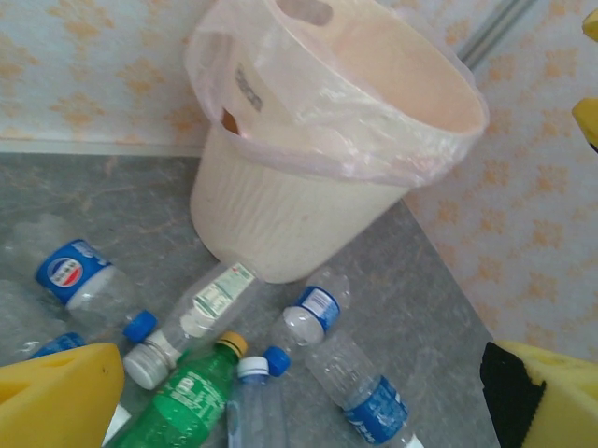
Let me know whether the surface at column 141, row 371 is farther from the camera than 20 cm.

Yep

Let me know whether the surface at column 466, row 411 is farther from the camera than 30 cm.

Yep

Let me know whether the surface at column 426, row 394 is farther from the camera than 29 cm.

Yep

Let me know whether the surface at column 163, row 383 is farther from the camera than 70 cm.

Nope

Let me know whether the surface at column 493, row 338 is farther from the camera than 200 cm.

Nope

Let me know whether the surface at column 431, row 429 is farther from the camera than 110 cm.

Nope

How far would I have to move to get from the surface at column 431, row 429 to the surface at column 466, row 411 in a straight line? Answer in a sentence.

The surface at column 431, row 429 and the surface at column 466, row 411 sit about 8.2 cm from each other.

